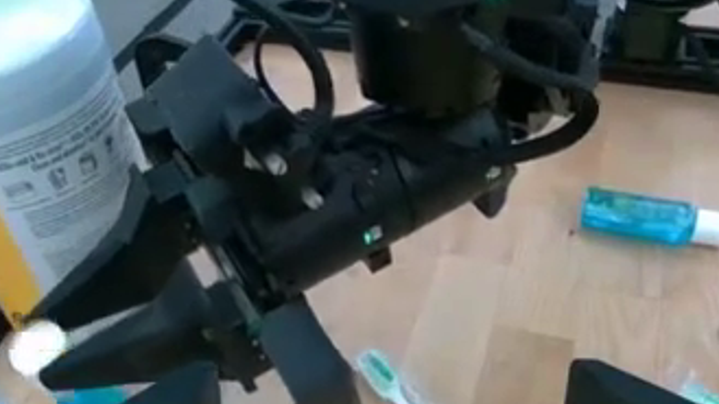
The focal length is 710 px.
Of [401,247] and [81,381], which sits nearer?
[81,381]

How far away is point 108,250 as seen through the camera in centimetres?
27.8

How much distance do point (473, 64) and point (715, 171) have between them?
0.349 metres

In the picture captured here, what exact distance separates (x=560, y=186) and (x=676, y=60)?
0.174 meters

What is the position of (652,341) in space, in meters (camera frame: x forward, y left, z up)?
(0.417, -0.171, -0.082)

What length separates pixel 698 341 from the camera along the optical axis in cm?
41.5

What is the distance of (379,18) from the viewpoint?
0.240 metres

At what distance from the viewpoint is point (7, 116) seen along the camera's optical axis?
0.291m

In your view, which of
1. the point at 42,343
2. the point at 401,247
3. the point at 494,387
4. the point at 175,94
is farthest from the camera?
the point at 401,247

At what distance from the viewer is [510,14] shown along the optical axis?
0.276 meters

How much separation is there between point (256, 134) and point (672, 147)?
0.419 meters

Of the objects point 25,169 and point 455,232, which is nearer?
point 25,169

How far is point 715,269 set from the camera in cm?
45.6

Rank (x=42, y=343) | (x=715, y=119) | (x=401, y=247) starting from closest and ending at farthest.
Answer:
(x=42, y=343) → (x=401, y=247) → (x=715, y=119)

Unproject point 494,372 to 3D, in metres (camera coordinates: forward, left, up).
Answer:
(0.407, -0.078, -0.099)

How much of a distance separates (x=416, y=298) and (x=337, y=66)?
28.5 cm

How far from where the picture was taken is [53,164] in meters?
0.312

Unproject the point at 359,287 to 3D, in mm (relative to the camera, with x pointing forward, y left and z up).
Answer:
(462, 1, -56)

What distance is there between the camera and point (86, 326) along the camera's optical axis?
0.946ft

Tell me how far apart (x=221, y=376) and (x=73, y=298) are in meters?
0.068

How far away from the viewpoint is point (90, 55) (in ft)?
1.032

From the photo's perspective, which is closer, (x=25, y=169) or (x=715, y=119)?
(x=25, y=169)

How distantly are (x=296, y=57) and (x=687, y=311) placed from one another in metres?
0.409
